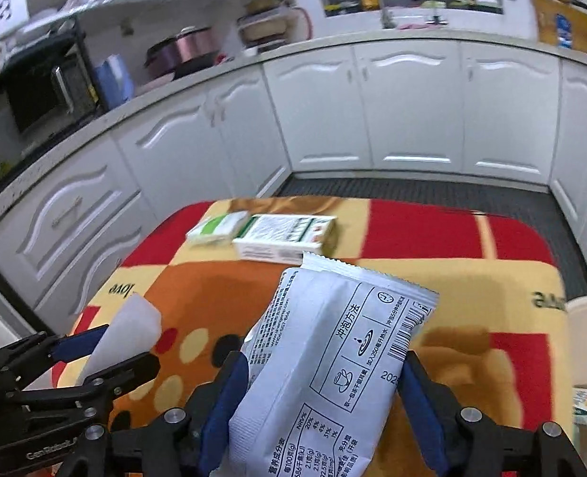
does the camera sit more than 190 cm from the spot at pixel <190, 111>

no

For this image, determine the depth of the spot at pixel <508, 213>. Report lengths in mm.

about 1013 mm

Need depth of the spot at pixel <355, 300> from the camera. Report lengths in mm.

about 117 mm

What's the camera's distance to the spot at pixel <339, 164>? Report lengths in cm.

about 151.2 cm

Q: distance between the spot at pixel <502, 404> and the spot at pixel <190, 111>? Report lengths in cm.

about 110.8 cm

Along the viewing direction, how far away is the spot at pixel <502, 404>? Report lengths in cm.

about 13.5 cm

